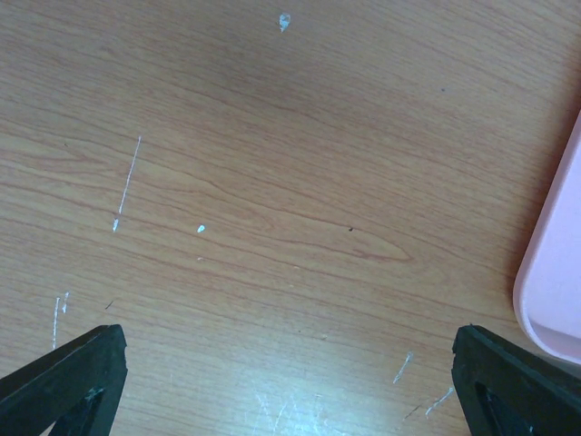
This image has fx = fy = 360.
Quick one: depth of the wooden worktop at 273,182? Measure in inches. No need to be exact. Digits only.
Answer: 7
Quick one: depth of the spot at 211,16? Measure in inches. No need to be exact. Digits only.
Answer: 7
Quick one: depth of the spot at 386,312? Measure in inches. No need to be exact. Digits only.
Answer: 7
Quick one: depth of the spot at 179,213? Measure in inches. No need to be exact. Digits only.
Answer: 7
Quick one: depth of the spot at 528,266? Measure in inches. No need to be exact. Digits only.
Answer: 7
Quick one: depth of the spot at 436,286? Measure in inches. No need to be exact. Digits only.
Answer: 7
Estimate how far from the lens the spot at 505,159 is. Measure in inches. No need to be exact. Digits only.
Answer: 7
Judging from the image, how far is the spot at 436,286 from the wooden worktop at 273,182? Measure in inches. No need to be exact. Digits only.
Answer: 4
